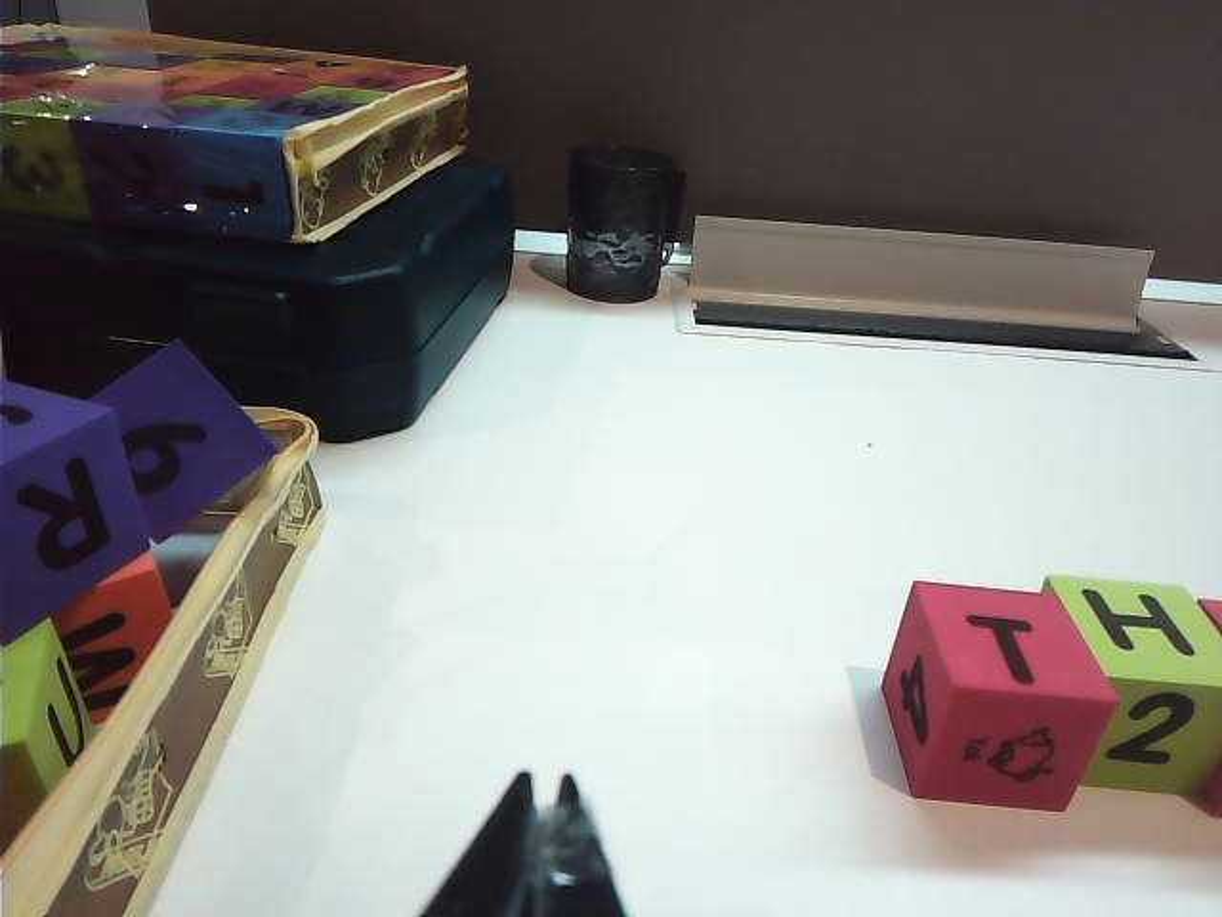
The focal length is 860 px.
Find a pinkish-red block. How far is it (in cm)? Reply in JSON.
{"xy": [999, 696], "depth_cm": 26.0}
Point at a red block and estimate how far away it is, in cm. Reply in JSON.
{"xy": [111, 625], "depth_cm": 27.1}
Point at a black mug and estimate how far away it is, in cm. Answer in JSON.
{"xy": [625, 191], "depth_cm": 62.2}
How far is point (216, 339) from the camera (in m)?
0.42
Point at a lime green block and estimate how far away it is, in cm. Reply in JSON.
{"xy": [1156, 640], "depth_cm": 28.4}
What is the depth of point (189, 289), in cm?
40.7
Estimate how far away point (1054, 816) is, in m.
0.28
